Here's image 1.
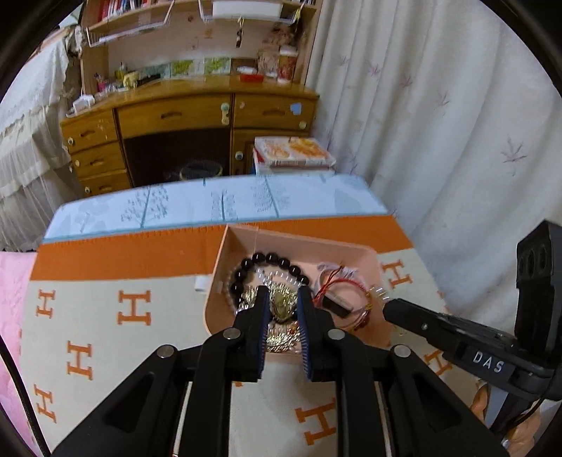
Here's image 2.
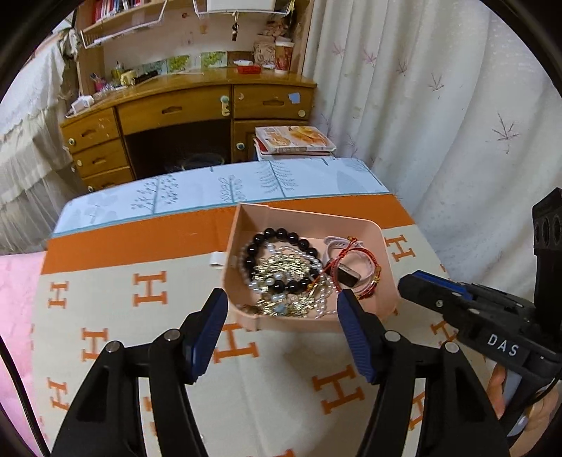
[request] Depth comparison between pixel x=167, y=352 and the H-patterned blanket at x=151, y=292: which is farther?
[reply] That would be the H-patterned blanket at x=151, y=292.
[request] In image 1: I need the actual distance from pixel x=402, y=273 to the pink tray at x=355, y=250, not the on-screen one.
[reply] Around 10.7 centimetres, point to point.
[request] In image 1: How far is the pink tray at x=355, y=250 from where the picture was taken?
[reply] 24.3 centimetres from the camera.
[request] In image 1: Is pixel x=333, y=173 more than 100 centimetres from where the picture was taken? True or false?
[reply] false
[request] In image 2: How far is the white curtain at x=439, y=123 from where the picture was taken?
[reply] Depth: 32.7 centimetres.
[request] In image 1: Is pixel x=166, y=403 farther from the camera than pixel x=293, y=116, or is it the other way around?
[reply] Pixel x=293, y=116 is more distant.
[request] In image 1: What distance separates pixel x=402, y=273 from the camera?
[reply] Roughly 28.1 centimetres.
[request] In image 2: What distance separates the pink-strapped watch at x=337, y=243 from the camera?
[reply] It's roughly 26.7 centimetres from the lens.
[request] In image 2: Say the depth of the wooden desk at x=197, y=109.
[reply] Approximately 70.1 centimetres.
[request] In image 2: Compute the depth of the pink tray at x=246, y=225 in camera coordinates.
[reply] Looks like 26.2 centimetres.
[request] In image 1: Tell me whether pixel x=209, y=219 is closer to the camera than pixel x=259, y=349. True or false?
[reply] false
